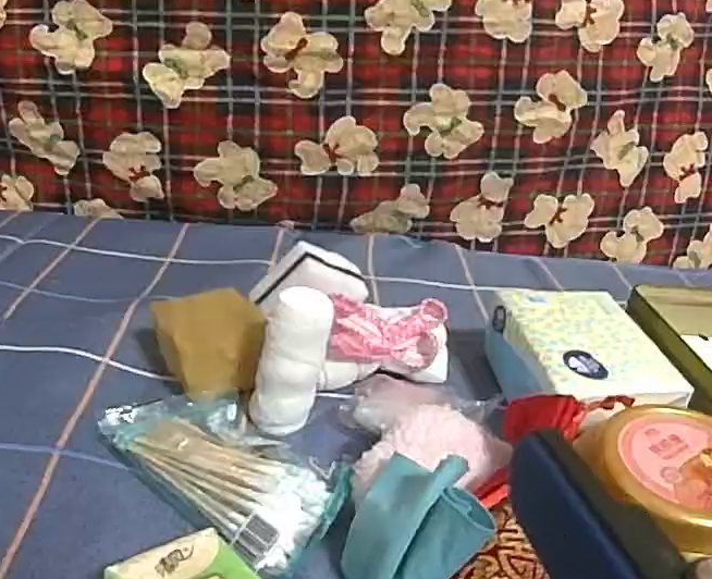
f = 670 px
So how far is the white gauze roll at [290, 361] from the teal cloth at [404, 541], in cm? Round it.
12 cm
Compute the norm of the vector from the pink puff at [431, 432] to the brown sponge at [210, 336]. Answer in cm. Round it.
14 cm
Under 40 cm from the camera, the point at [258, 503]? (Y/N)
Y
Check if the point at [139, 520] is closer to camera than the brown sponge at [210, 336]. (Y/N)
Y
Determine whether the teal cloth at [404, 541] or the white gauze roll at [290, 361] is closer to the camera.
the teal cloth
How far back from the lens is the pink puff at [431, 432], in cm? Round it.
30 cm
